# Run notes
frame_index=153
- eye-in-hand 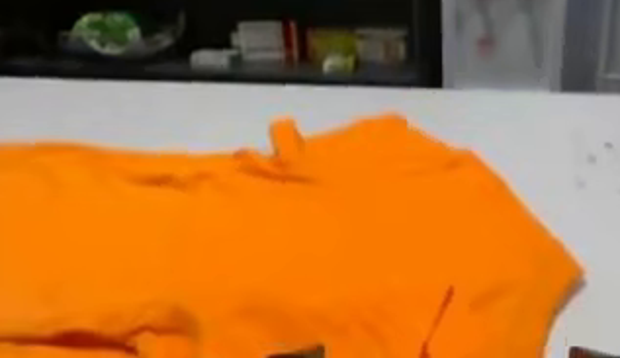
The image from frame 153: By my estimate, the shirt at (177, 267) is 0.41 metres from the camera.
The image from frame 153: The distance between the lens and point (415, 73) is 1.75 metres.
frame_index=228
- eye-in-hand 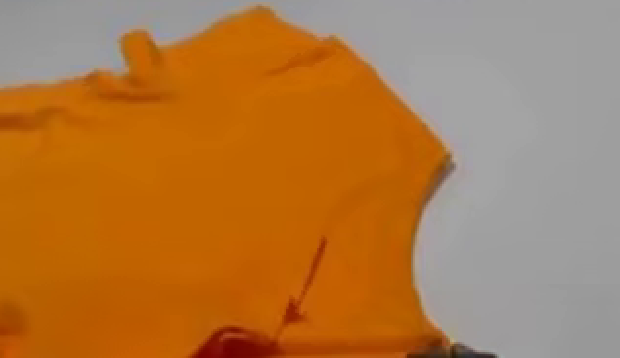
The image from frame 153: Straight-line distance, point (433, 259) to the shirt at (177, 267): 0.15 metres.
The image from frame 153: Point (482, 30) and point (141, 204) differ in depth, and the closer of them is point (141, 204).
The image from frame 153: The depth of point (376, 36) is 1.87 metres.
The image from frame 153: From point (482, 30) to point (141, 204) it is 1.24 metres.
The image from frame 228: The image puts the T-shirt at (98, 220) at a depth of 0.37 metres.
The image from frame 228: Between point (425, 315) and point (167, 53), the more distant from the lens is point (167, 53).
